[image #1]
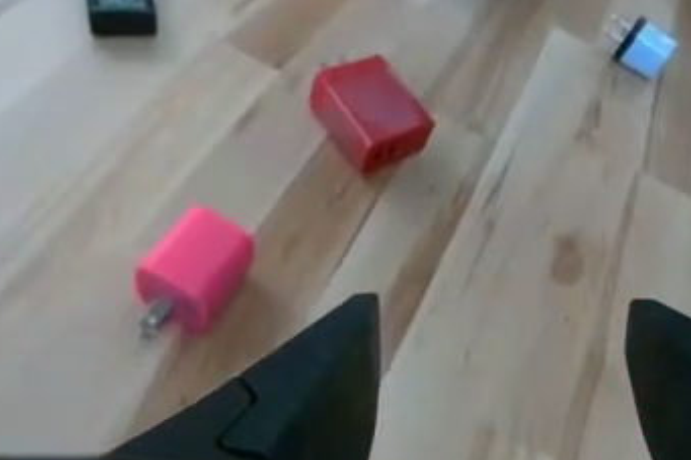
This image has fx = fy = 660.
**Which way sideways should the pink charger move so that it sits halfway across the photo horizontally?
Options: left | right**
right

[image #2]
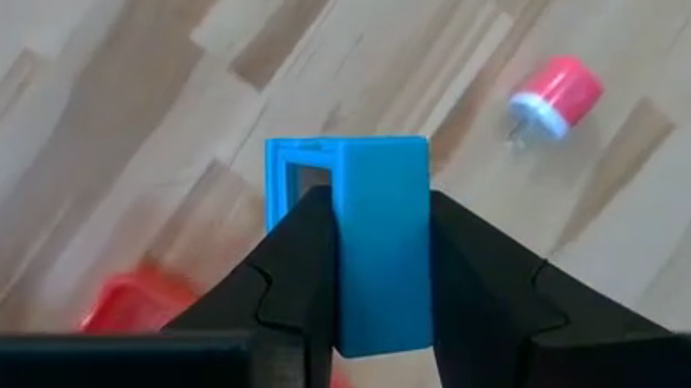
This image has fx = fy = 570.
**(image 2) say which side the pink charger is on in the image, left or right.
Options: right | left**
right

